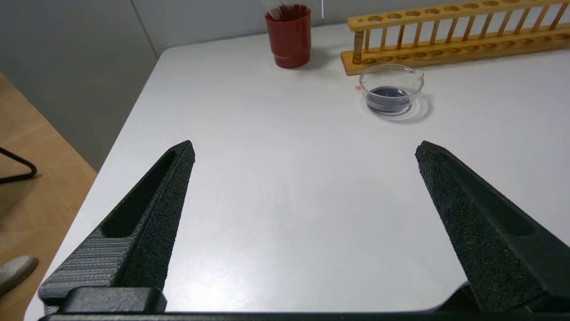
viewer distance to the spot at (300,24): 0.484 meters
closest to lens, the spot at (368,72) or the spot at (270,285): the spot at (270,285)
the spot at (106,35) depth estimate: 0.656 meters
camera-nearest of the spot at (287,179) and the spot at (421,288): the spot at (421,288)
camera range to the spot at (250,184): 0.361 meters
